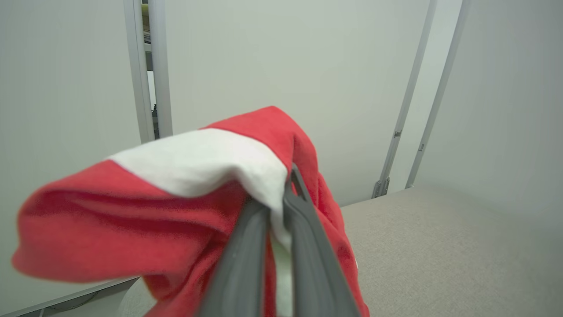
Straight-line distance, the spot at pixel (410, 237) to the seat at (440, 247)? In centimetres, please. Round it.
In the real scene, the spot at pixel (410, 237) and the seat at (440, 247) are separated by 7 cm, point to point.
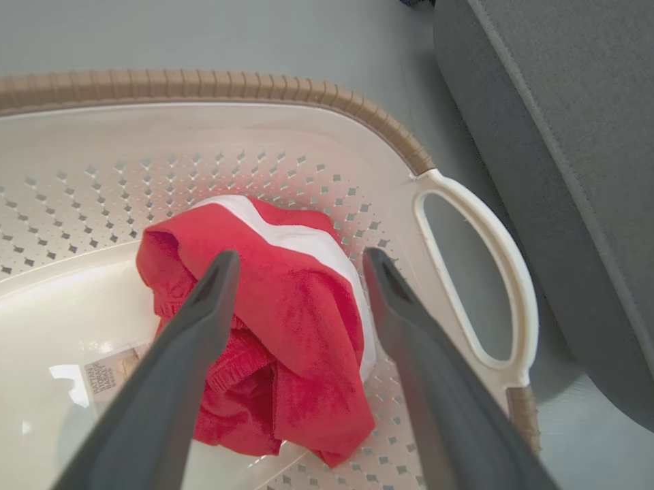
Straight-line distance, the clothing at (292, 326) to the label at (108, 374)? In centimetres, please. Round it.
In the real scene, the clothing at (292, 326) and the label at (108, 374) are separated by 15 cm, point to point.
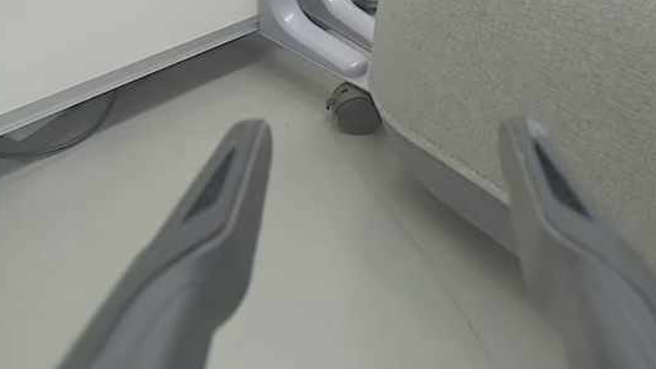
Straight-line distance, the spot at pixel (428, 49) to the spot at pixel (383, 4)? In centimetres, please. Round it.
In the real scene, the spot at pixel (428, 49) and the spot at pixel (383, 4) are separated by 7 cm, point to point.
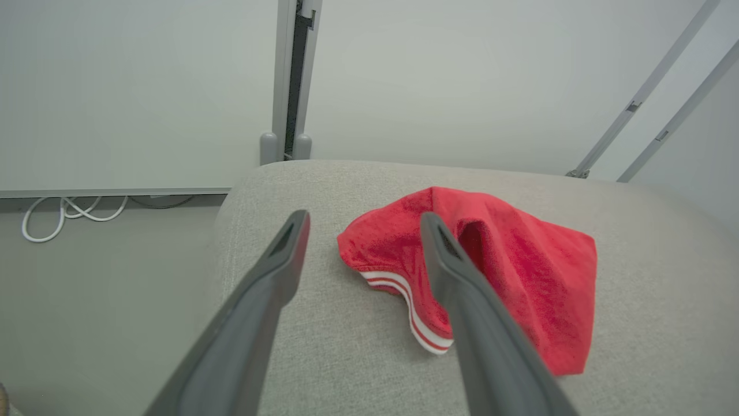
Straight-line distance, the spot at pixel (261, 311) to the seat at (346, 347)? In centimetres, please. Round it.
In the real scene, the spot at pixel (261, 311) and the seat at (346, 347) are separated by 16 cm, point to point.
